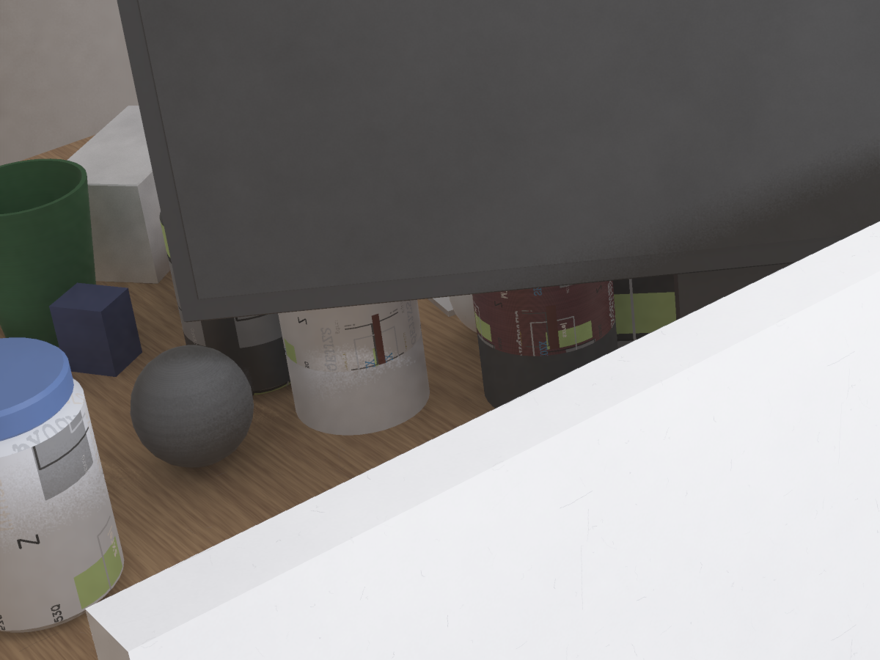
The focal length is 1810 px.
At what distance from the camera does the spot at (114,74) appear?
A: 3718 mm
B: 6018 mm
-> A
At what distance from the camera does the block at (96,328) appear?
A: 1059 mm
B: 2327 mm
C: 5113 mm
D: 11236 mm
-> A
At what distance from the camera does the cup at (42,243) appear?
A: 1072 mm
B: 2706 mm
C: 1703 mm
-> A
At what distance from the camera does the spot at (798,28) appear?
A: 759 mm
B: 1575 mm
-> A
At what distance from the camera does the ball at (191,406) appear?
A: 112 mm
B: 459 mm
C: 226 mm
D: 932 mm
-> D
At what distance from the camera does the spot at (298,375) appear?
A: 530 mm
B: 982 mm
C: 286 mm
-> B
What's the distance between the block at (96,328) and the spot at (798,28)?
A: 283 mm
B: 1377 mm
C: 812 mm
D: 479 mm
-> D
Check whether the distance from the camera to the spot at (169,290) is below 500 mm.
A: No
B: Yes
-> A
